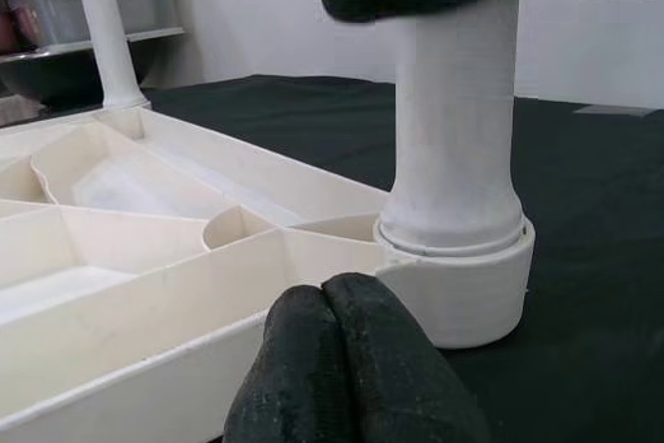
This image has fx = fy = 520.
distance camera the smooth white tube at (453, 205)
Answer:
Approximately 17.5 cm
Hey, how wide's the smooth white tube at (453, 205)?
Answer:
Approximately 3.7 cm
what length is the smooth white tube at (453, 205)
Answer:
Approximately 7.6 cm
